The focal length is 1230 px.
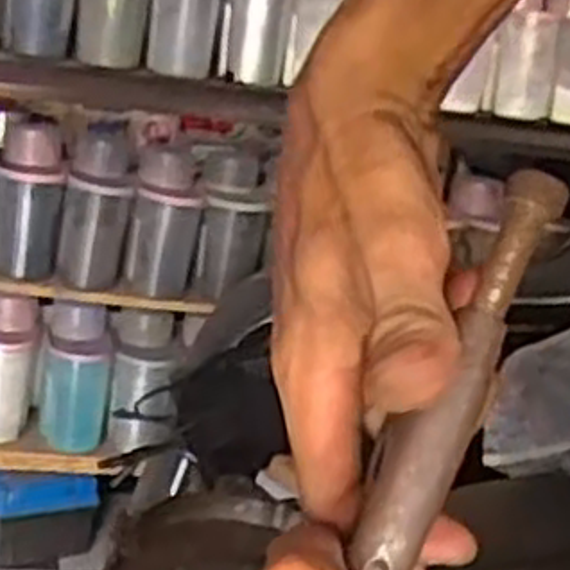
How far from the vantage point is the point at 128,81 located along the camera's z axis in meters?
1.79

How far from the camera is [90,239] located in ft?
5.95

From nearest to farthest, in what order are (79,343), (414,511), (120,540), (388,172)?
(414,511), (388,172), (120,540), (79,343)

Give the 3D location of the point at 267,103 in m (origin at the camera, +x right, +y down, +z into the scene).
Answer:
(-0.026, -0.275, 1.856)

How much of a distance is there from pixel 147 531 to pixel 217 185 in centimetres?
138.5

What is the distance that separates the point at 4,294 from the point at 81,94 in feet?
1.11

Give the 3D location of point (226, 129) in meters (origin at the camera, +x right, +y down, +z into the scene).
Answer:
(-0.107, -0.284, 2.247)

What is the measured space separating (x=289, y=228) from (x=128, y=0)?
143.5 centimetres

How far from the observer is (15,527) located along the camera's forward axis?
71.09 inches

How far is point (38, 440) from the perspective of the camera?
1914mm

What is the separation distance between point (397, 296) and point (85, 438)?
5.359 ft

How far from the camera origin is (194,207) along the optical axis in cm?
184.6

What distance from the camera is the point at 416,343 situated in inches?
12.42

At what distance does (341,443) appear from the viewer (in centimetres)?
38.4

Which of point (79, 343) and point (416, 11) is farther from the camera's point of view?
point (79, 343)

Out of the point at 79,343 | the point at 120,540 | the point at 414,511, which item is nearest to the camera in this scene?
the point at 414,511

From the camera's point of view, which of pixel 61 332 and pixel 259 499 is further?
pixel 61 332

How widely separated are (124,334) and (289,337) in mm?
1651

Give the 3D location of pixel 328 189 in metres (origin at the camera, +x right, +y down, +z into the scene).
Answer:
(0.013, -0.029, 0.376)

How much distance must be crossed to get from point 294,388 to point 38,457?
5.089ft

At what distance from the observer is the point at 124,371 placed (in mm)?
1873

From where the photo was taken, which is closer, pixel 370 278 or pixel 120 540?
pixel 370 278

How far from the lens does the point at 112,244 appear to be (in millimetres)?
1840
